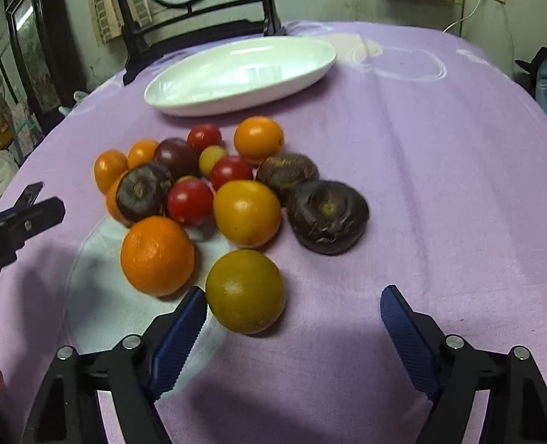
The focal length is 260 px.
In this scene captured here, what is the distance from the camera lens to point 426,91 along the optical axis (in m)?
0.231

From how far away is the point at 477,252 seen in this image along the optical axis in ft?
0.394

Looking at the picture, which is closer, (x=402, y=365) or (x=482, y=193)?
(x=402, y=365)

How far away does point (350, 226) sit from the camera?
0.437ft

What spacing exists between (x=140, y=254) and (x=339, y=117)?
0.664 ft

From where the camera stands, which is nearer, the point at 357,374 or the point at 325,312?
the point at 357,374

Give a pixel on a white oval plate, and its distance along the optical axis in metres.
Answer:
(242, 73), 0.327 metres

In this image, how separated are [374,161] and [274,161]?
0.077m

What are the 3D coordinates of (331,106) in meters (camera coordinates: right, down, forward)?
(0.057, -0.117, 0.241)

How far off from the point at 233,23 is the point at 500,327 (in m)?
0.600

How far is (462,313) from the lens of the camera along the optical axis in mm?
104

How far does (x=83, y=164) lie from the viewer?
0.270m

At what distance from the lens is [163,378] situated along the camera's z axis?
0.217 ft

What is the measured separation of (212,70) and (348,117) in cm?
25.8

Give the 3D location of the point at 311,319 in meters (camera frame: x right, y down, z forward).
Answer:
(0.019, 0.049, 0.124)

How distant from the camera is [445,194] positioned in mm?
150

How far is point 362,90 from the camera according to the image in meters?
0.250

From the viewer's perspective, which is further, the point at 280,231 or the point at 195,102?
the point at 195,102
